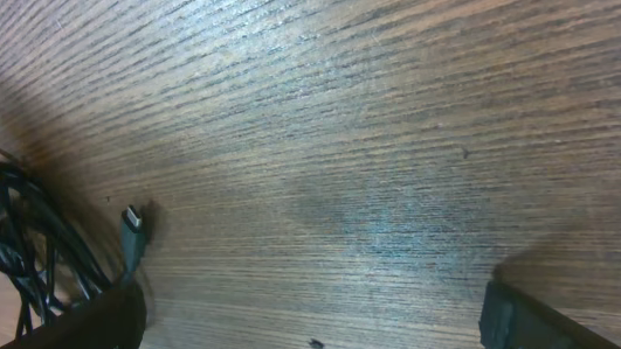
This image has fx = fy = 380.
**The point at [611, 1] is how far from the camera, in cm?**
6.0 cm.

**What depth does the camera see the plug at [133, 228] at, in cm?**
16.1 cm.

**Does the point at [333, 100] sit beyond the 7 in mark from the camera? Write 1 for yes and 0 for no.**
0

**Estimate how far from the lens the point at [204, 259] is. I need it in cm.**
15.3 cm.

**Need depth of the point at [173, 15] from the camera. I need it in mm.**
103 mm.

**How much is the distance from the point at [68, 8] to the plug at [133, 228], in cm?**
8.6 cm.

